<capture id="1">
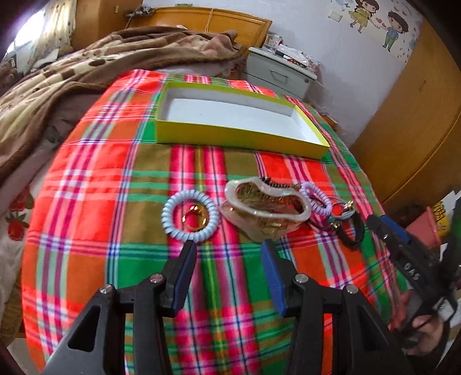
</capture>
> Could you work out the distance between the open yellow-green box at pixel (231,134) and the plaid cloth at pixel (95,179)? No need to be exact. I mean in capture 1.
17 cm
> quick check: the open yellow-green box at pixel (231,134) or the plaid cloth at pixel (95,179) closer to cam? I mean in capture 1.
The plaid cloth
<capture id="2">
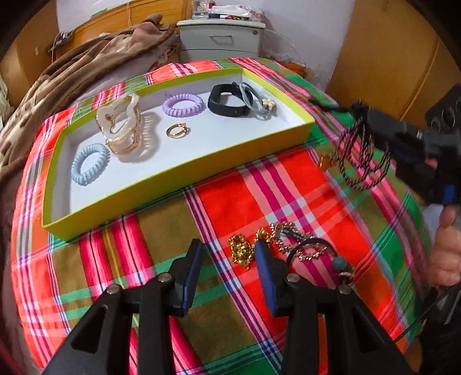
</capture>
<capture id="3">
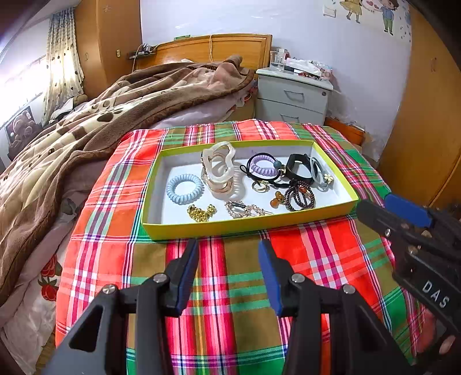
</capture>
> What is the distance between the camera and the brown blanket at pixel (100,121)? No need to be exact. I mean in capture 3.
58 cm
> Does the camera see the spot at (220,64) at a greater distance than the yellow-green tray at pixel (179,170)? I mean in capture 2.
Yes
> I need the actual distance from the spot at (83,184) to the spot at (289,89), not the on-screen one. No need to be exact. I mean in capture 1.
103 cm
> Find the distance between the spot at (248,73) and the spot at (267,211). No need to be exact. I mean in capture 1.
99 cm
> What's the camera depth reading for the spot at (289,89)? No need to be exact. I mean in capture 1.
82 cm
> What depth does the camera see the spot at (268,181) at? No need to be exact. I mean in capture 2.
16 cm
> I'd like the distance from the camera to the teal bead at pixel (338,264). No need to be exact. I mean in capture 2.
11 cm
